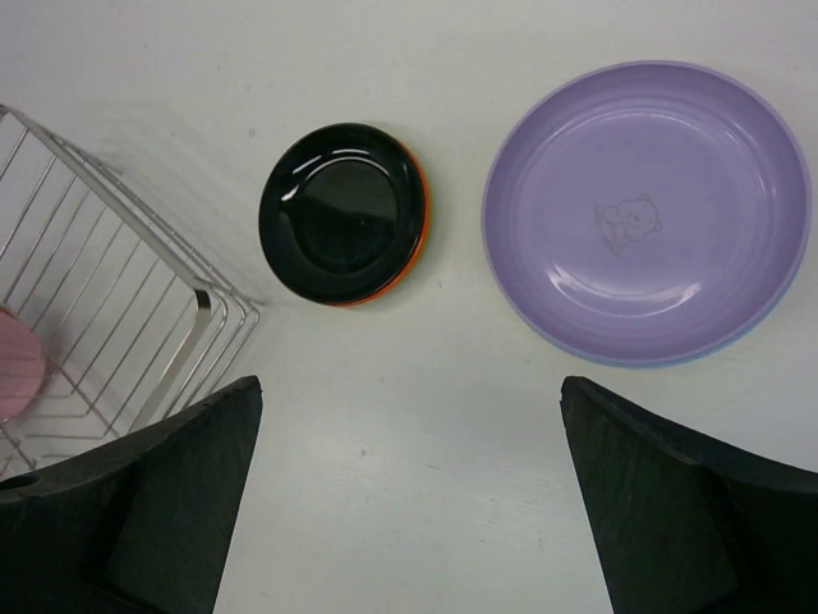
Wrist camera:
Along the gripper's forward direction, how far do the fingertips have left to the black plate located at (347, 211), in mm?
262 millimetres from the fingertips.
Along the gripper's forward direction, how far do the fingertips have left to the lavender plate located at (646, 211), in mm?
200 millimetres from the fingertips.
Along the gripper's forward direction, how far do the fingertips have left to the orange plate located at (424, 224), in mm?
228 millimetres from the fingertips.
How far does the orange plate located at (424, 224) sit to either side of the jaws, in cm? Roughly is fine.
I'd say 1 centimetre to the right.
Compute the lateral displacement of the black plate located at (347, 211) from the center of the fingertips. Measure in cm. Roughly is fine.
5 centimetres to the left.
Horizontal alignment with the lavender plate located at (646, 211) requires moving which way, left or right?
Easy: right.
